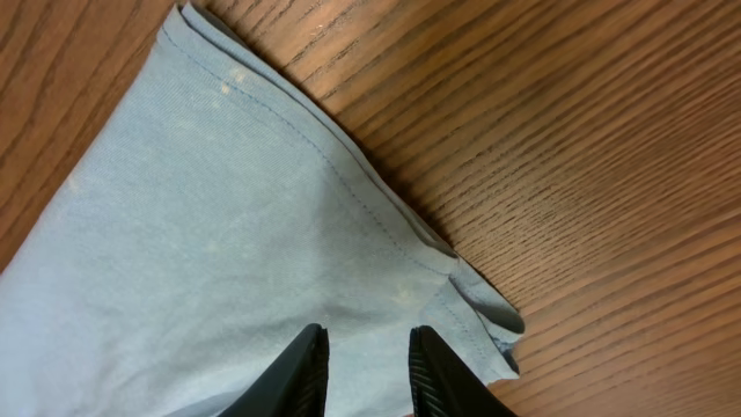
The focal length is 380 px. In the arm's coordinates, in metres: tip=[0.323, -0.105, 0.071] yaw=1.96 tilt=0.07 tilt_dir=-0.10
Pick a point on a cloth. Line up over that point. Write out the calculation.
Cloth: at (225, 233)
Spot straight below the gripper: (374, 202)
Error right in the picture ≈ -0.069 m
Error up in the picture ≈ -0.019 m
Picture right, in the arm's axes = (cos(yaw), sin(yaw)) = (cos(1.96), sin(1.96)) = (-0.379, 0.925)
Picture up, in the arm's axes = (-sin(yaw), cos(yaw)) = (-0.925, -0.379)
Move = error right × picture right + error up × picture up = -0.069 × (-0.379, 0.925) + (-0.019) × (-0.925, -0.379) = (0.044, -0.057) m
Target = tip + move = (0.323, -0.105) + (0.044, -0.057) = (0.367, -0.162) m
Distance to move = √(0.044² + (-0.057)²) = 0.072 m
Lined up before the move (within 0.02 m)? 0.072 ≥ 0.02, so no
